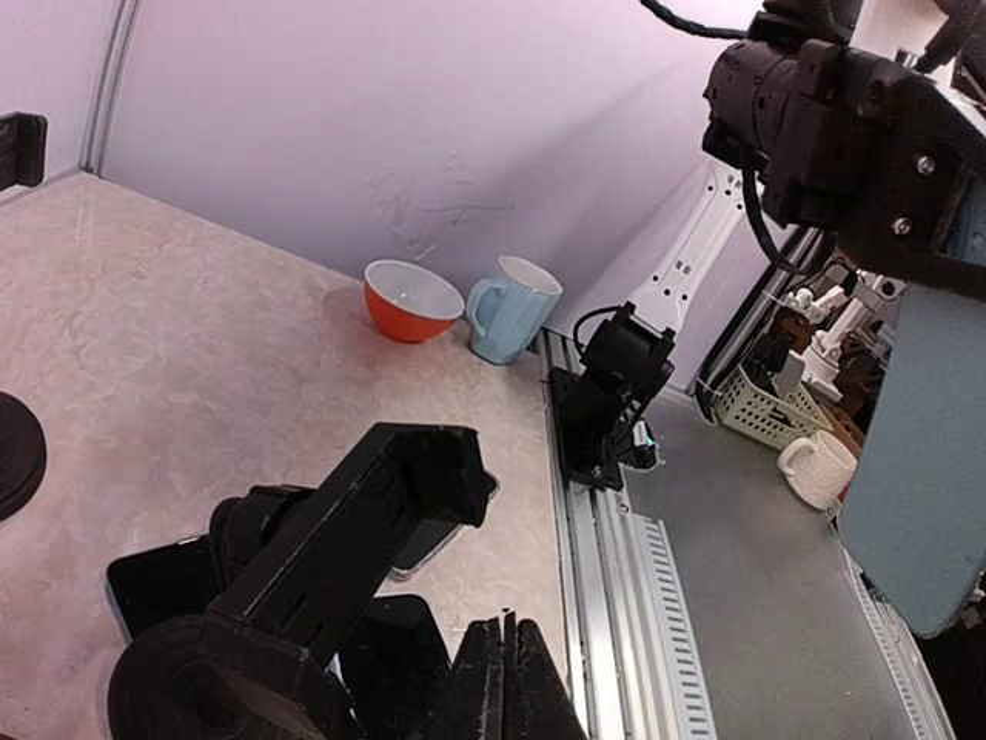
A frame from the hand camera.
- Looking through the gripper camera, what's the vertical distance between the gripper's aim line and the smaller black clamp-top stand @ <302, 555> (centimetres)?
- up by 1.8 centimetres
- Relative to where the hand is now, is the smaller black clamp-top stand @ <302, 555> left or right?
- left
